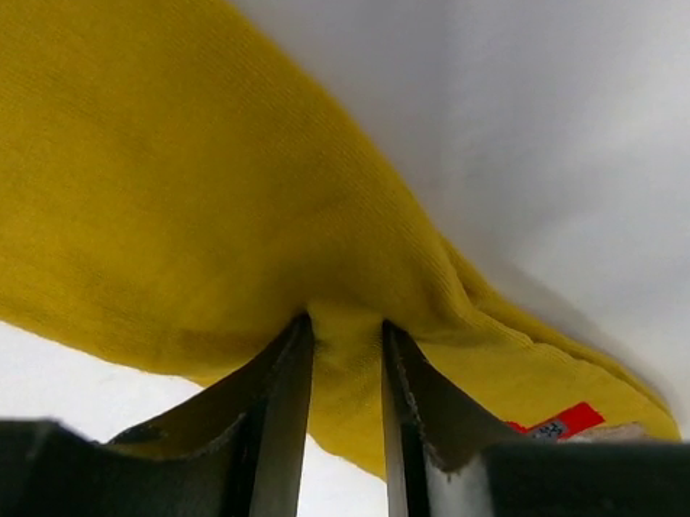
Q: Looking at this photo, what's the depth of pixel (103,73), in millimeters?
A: 102 millimeters or so.
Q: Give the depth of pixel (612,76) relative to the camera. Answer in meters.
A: Roughly 0.103 meters.
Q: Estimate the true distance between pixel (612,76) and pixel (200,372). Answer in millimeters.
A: About 123 millimeters.
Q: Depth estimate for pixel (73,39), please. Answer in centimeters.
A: Close to 9.8 centimeters.
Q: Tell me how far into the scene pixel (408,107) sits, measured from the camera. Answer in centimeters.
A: Around 10.7 centimeters.
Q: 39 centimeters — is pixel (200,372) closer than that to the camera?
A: yes
